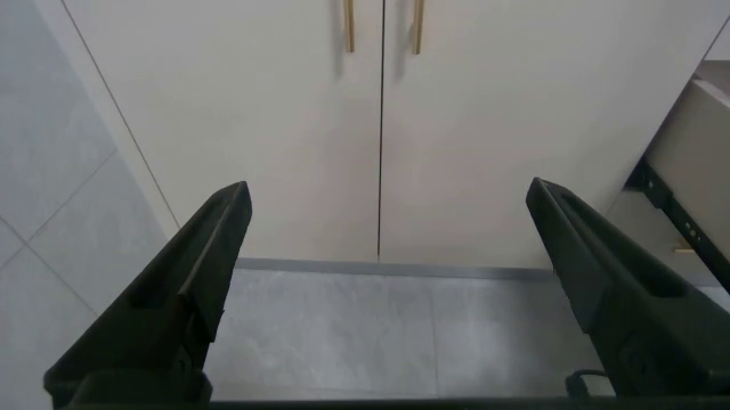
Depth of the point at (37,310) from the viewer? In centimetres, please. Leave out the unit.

48.7

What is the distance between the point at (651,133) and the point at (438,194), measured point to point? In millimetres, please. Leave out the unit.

334

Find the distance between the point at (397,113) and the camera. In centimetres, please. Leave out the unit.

55.7

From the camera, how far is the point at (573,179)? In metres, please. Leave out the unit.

0.622

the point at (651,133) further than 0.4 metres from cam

yep

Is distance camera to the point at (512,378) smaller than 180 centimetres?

yep

